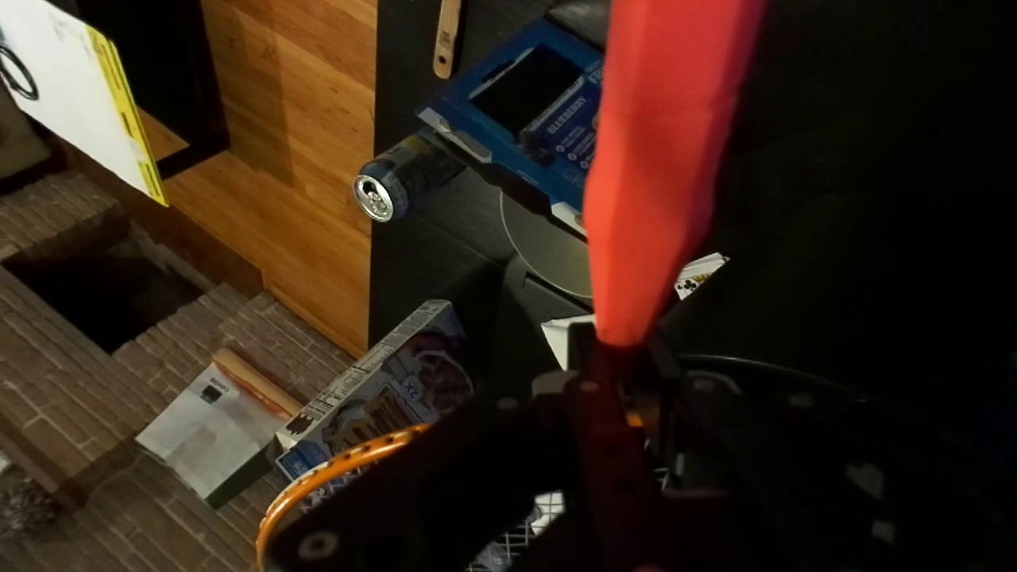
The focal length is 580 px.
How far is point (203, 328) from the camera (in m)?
3.54
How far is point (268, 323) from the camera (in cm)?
364.2
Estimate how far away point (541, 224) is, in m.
0.66
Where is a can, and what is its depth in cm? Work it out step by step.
Location: (415, 168)
Endpoints: (385, 151), (421, 198)
Size in pixels = √((421 − 385)² + (198 − 151)²) = 59 px
Real size ≈ 6.3 cm
Depth = focal length × real size / size in pixels = 580 × 6.3 / 59 = 61.9 cm
